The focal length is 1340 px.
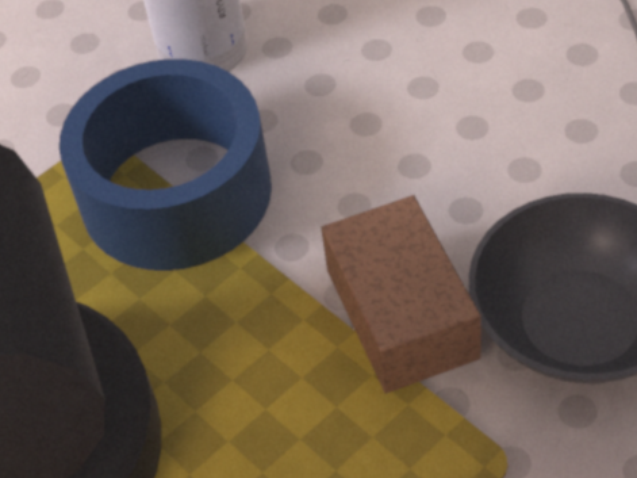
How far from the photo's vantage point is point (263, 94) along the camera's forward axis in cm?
73.4

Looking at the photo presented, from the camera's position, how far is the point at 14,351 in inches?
18.05

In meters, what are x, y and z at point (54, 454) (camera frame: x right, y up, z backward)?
(-0.101, -0.082, -0.510)

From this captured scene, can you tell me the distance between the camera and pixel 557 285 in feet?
2.07

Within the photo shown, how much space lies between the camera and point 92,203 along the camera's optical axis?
63.6cm

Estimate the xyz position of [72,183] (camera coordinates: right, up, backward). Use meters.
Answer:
(-0.118, 0.027, -0.642)

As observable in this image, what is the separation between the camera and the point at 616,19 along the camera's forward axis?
744 mm

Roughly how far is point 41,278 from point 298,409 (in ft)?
0.51

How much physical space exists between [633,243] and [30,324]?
0.29m

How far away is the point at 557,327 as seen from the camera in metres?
0.62

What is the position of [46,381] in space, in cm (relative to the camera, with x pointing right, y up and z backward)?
(-9.6, -5.0, -47.5)

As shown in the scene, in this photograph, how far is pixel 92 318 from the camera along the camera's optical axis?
0.60 m

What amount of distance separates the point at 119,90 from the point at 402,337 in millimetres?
203

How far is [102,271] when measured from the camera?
0.66 metres

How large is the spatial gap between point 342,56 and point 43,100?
0.551 feet

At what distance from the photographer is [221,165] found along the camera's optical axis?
2.084ft
